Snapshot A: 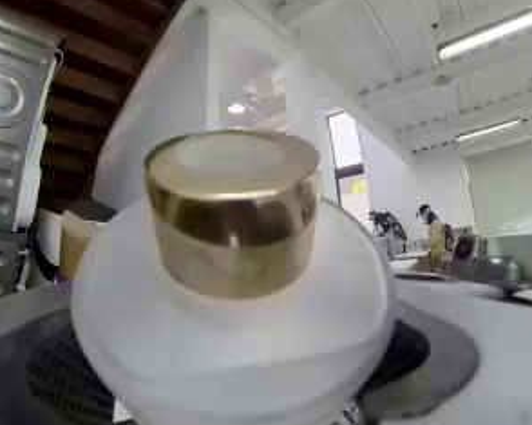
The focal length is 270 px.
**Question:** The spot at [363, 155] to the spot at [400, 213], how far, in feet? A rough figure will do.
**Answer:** 6 feet

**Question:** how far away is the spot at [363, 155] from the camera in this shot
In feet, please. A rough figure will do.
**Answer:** 23 feet

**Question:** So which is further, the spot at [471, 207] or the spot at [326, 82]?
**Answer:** the spot at [471, 207]

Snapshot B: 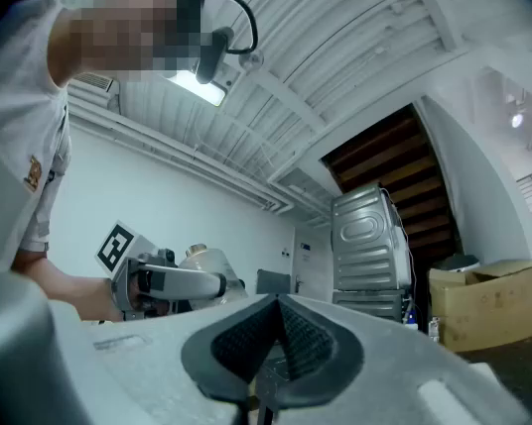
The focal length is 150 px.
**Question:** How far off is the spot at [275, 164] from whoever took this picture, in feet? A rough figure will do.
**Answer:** 8 feet

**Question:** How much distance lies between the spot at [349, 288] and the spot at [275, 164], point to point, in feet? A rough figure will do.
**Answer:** 6 feet

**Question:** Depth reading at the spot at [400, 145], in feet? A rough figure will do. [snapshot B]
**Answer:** 4 feet

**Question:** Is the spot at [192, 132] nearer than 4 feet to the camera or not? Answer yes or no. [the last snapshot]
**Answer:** no

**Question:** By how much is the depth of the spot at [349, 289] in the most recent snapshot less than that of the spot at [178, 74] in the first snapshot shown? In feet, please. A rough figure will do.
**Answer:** 2 feet

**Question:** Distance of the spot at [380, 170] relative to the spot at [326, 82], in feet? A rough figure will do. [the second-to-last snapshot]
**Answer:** 16 feet

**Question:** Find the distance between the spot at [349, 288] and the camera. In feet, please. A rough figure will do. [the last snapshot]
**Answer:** 3 feet

